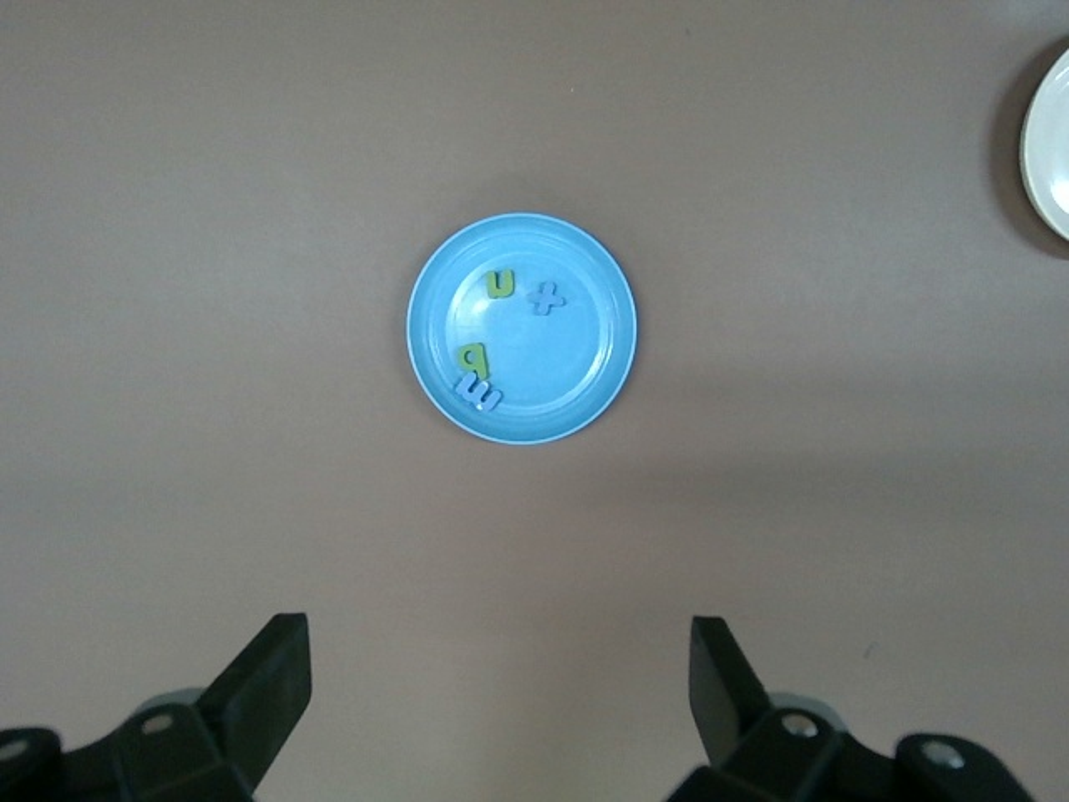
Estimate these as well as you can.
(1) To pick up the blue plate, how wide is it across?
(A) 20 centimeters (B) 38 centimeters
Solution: A
